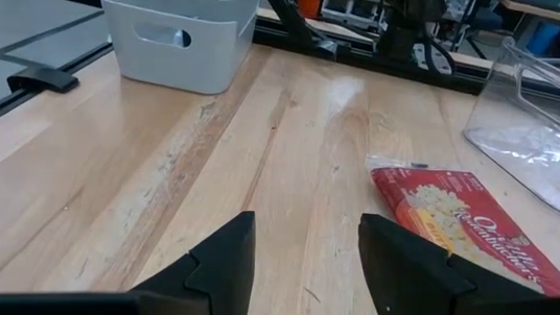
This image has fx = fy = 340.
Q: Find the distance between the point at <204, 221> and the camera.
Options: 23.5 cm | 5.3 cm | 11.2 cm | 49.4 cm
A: 23.5 cm
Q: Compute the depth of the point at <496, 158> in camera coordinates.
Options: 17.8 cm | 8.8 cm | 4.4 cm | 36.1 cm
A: 36.1 cm
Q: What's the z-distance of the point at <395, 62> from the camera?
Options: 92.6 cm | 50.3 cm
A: 50.3 cm
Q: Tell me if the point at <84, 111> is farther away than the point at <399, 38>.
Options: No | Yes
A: No
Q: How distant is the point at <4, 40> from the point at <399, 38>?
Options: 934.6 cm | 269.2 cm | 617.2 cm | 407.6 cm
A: 269.2 cm
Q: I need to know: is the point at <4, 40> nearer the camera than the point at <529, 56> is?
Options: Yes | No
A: No
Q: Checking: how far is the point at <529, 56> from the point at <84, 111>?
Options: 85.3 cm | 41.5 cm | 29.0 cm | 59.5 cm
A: 41.5 cm
